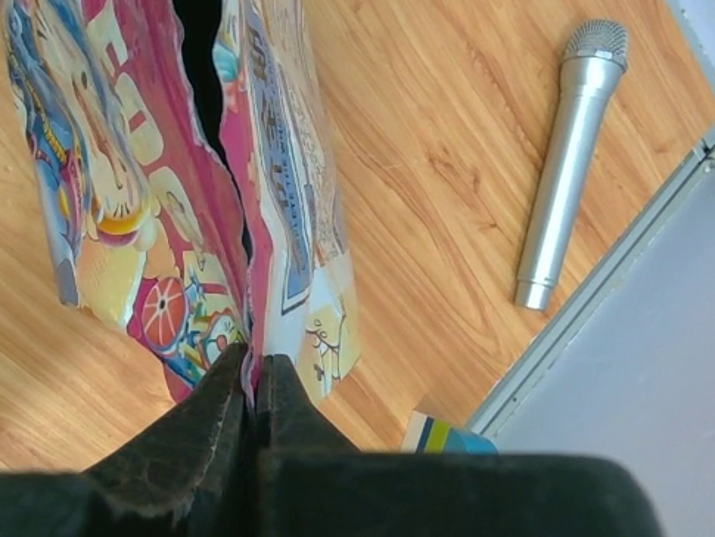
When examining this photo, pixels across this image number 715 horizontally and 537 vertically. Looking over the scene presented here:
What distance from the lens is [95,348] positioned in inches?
15.17

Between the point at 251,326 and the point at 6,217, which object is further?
the point at 6,217

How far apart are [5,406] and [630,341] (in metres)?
0.509

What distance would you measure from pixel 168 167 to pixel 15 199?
0.839 feet

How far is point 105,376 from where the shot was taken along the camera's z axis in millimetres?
389

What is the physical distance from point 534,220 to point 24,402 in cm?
40.4

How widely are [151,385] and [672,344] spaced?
0.427 m

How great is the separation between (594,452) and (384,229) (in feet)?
0.806

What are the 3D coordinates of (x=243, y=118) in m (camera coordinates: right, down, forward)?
(-0.023, -0.031, 0.129)

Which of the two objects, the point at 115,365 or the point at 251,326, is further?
the point at 115,365

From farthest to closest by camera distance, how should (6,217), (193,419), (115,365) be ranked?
(115,365) → (6,217) → (193,419)

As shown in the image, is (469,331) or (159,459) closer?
(159,459)

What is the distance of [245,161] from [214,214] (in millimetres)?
23

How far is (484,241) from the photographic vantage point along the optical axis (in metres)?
0.525

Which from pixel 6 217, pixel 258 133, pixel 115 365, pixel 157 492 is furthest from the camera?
pixel 115 365

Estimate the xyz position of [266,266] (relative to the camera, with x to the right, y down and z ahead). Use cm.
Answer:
(-2.0, 0.0, 13.5)

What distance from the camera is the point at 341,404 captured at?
0.469 metres

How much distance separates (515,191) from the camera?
538mm

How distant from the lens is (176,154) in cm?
15.4

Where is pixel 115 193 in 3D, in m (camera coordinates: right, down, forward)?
(-0.073, -0.023, 0.186)

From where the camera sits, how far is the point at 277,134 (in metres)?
0.144

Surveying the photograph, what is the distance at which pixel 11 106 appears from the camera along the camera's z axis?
1.169 ft

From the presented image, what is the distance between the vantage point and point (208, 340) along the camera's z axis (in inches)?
6.65
